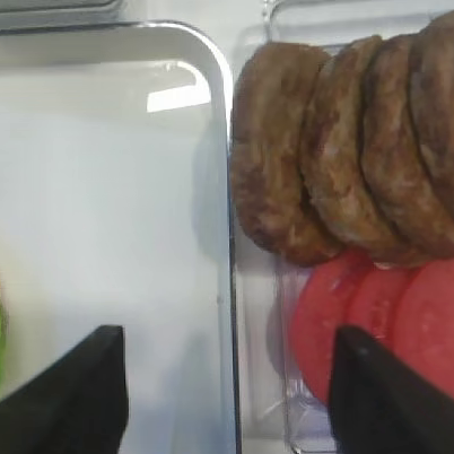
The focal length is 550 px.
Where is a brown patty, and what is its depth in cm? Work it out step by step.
Pixel: (276, 84)
Edge pixels: (273, 43), (290, 261)
Size in pixels = sqrt((290 - 273)^2 + (261 - 43)^2) = 219 px
Real size ≈ 8.2 cm
Depth = focal length * real size / size in pixels = 550 * 8.2 / 219 = 20.6 cm
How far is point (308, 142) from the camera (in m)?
0.209
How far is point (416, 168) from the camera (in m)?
0.204
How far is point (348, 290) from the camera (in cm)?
24.6
